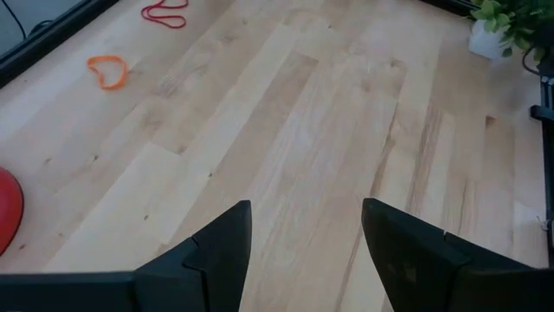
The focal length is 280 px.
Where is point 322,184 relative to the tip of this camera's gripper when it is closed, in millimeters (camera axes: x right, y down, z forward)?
(44, 12, 243)

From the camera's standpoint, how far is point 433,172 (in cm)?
38.1

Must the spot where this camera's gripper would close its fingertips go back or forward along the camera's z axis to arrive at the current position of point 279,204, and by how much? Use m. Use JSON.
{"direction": "forward", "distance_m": 0.222}

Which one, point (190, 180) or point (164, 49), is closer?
point (190, 180)

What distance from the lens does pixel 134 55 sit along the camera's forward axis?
41.4 cm

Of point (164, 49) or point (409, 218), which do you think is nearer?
point (409, 218)

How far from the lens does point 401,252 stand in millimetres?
79

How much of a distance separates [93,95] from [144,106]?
68 millimetres

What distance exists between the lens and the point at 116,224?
11.77 inches

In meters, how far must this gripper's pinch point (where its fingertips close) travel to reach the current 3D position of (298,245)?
0.217

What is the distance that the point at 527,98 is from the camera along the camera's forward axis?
47.6 centimetres

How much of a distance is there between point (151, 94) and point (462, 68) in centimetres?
51.7

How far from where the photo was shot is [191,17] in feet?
1.533

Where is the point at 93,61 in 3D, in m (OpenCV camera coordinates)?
(-0.266, -0.140, 0.398)

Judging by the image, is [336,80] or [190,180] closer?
[190,180]

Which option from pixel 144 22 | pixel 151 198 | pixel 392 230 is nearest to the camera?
pixel 392 230

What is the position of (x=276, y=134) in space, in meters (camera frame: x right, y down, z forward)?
(-0.004, -0.033, 0.379)

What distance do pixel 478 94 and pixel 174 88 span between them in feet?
1.596

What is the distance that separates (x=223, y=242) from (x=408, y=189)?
0.345m

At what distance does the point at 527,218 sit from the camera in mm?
365

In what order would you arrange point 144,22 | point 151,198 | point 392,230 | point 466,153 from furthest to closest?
point 144,22, point 466,153, point 151,198, point 392,230

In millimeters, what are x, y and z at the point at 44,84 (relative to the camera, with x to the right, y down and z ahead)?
(-312, -99, 369)

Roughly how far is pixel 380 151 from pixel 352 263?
15.8 centimetres

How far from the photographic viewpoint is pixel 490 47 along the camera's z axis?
485 millimetres

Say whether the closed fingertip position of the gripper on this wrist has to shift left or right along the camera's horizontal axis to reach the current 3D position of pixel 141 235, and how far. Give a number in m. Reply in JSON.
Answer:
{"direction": "left", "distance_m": 0.156}

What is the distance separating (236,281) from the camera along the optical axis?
0.083 m

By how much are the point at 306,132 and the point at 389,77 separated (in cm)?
18.7
